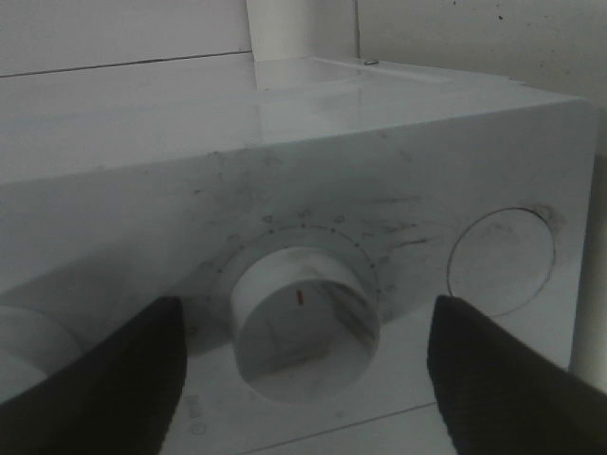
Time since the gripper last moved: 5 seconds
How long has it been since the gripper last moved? It has been 5 seconds since the gripper last moved.
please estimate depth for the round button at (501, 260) 5.5in
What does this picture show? A close-up of a pale appliance-like panel with a round knob that has a short red mark, and two dark, blurry gripper fingers in the foreground.
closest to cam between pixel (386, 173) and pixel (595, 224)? pixel (386, 173)
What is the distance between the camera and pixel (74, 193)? 4.3in
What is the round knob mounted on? It is mounted on the front of a pale, smooth panel.
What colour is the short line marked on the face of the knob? Dark red
